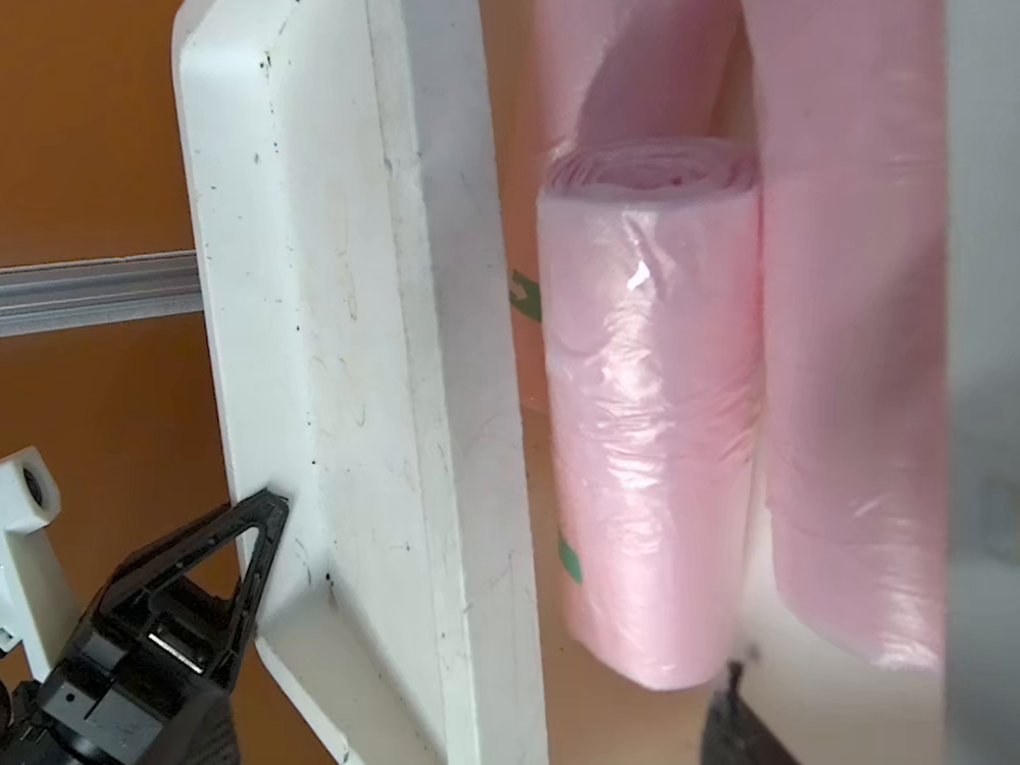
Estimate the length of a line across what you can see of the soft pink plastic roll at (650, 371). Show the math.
Physical span ≈ 12.4 cm
Edges: (648, 142), (653, 688)
Span in pixels = √((653 - 648)² + (688 - 142)²) = 546 px
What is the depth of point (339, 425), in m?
0.29
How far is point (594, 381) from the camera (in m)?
0.15
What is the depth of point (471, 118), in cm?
15.5
